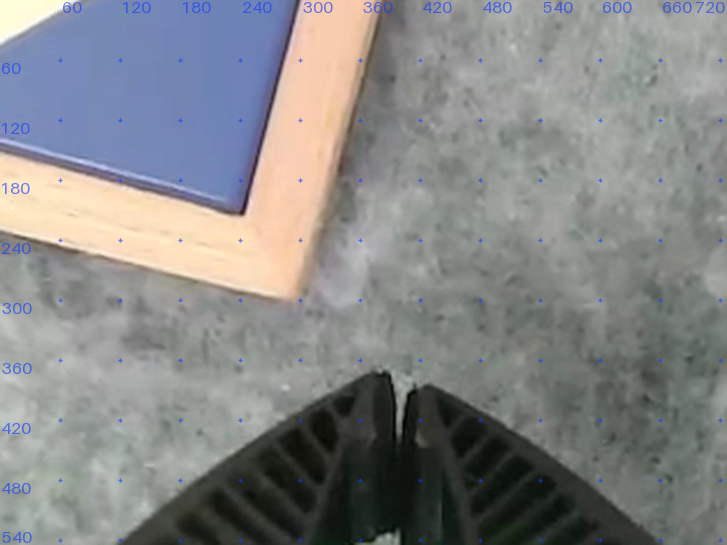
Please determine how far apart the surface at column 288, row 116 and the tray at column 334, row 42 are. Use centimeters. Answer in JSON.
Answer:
{"answer_cm": 1.2}
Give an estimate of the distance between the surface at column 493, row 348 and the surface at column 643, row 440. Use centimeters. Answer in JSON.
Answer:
{"answer_cm": 2.6}
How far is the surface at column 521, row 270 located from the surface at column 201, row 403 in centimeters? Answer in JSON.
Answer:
{"answer_cm": 5.0}
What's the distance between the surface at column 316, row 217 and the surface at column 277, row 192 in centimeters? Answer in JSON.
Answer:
{"answer_cm": 0.6}
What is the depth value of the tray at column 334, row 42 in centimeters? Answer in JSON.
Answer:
{"answer_cm": 14.0}
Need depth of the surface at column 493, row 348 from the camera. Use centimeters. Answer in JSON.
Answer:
{"answer_cm": 15.2}
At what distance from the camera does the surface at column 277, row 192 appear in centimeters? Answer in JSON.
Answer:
{"answer_cm": 14.1}
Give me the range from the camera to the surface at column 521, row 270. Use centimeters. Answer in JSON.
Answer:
{"answer_cm": 15.1}
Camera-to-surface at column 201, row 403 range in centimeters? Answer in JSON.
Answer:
{"answer_cm": 15.3}
